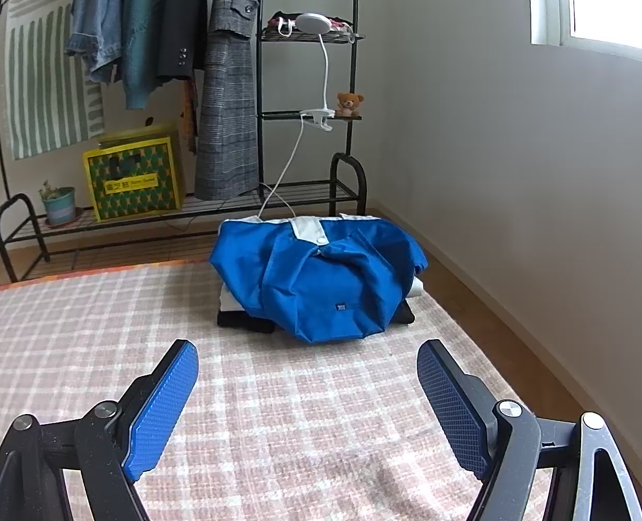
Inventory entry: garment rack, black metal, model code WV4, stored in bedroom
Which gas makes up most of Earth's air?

Nitrogen

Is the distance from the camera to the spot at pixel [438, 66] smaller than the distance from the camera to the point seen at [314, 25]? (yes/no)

no

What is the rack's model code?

The rack's model code is WV4.

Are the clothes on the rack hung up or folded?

The clothes on the rack are hung up.

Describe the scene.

A pile of clothes with a bright blue garment on top sits on a pink checked cover, with two blue-padded gripper jaws in front. Behind it is a black metal rack with hanging clothes, a potted plant, a green and yellow box and a small teddy bear. Plain pale walls and a bit of window are on the right.

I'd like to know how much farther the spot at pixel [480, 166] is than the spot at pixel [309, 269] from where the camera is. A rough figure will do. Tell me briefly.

52 cm more distance.

